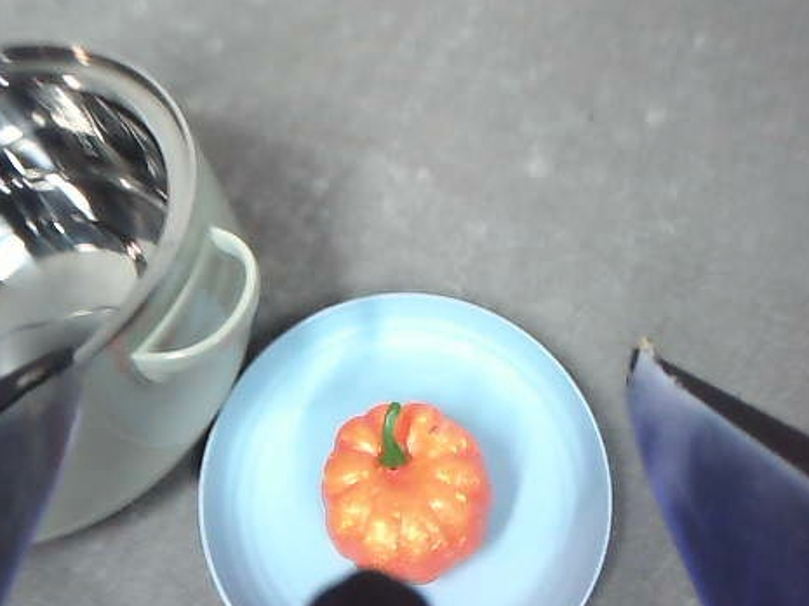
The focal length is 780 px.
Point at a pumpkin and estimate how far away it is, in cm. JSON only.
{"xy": [406, 490], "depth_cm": 34.5}
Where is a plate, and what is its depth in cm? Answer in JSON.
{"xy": [517, 411], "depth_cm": 41.4}
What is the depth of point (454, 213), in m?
0.499
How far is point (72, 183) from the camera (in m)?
0.474
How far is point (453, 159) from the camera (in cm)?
52.6
